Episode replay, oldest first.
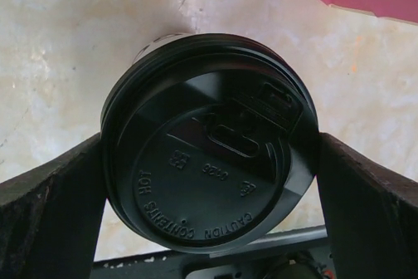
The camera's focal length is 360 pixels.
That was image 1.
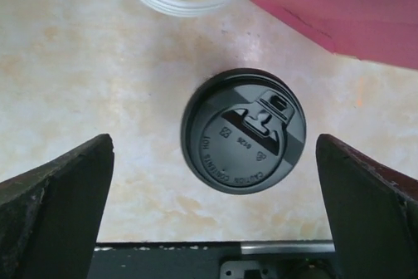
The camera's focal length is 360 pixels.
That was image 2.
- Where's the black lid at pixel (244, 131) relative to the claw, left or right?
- Right.
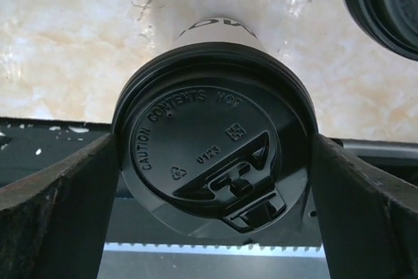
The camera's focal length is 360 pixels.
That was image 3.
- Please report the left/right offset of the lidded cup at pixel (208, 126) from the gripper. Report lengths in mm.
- 2 mm to the left.
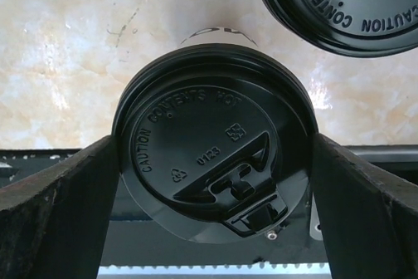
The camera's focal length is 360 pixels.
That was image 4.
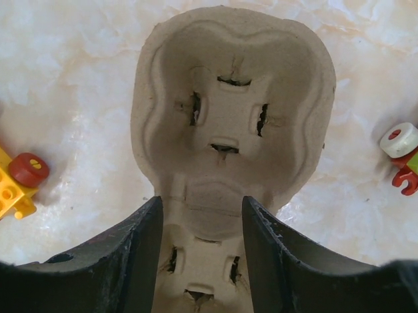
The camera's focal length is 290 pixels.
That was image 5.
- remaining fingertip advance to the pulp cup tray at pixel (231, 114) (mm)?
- Roughly 69 mm.
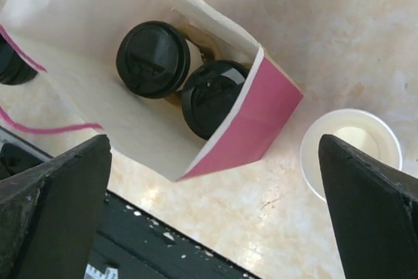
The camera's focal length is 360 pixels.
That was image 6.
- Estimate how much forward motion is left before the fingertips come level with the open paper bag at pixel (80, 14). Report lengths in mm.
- Roughly 214 mm.
